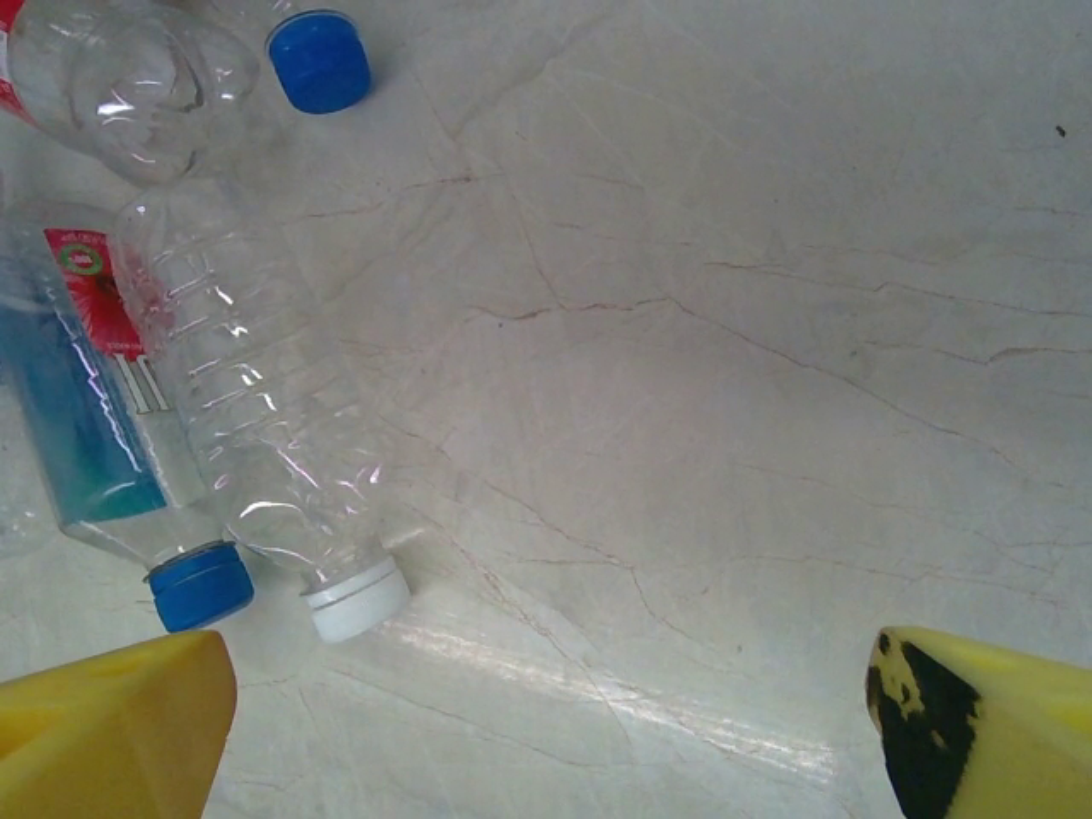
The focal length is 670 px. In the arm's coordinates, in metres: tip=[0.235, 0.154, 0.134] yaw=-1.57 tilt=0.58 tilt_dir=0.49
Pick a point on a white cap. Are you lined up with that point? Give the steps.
White cap: pixel (372, 596)
Spot straight below the gripper: (664, 539)
Gap right in the picture: about -0.091 m
Gap up in the picture: about -0.017 m
Picture right, in the arm's axes = (cos(yaw), sin(yaw)) = (cos(-1.57), sin(-1.57)) = (0.001, -1.000)
Picture up, in the arm's axes = (-sin(yaw), cos(yaw)) = (1.000, 0.001)
Move = gap right * picture right + gap up * picture up = -0.091 * (0.001, -1.000) + (-0.017) * (1.000, 0.001) = (-0.017, 0.091) m
Target = tip + move = (0.235, 0.154) + (-0.017, 0.091) = (0.218, 0.245) m
Length of the move = sqrt((-0.017)^2 + 0.091^2) = 0.093 m
Lined up (within 0.02 m)? 0.093 >= 0.02, so no
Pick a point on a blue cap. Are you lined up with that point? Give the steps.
Blue cap: pixel (316, 50)
Spot straight below the gripper: (664, 539)
Gap right in the picture: about -0.103 m
Gap up in the picture: about 0.159 m
Picture right, in the arm's axes = (cos(yaw), sin(yaw)) = (cos(-1.57), sin(-1.57)) = (0.001, -1.000)
Picture up, in the arm's axes = (-sin(yaw), cos(yaw)) = (1.000, 0.001)
Move = gap right * picture right + gap up * picture up = -0.103 * (0.001, -1.000) + 0.159 * (1.000, 0.001) = (0.159, 0.103) m
Target = tip + move = (0.235, 0.154) + (0.159, 0.103) = (0.394, 0.257) m
Length of the move = sqrt(0.159^2 + 0.103^2) = 0.189 m
Lined up (within 0.02 m)? 0.189 >= 0.02, so no
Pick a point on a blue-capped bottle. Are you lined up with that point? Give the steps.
Blue-capped bottle: pixel (127, 490)
Spot straight below the gripper: (664, 539)
Gap right in the picture: about -0.170 m
Gap up in the picture: about 0.017 m
Picture right, in the arm's axes = (cos(yaw), sin(yaw)) = (cos(-1.57), sin(-1.57)) = (0.001, -1.000)
Picture up, in the arm's axes = (-sin(yaw), cos(yaw)) = (1.000, 0.001)
Move = gap right * picture right + gap up * picture up = -0.170 * (0.001, -1.000) + 0.017 * (1.000, 0.001) = (0.017, 0.170) m
Target = tip + move = (0.235, 0.154) + (0.017, 0.170) = (0.252, 0.324) m
Length of the move = sqrt(0.017^2 + 0.170^2) = 0.171 m
Lined up (within 0.02 m)? 0.171 >= 0.02, so no
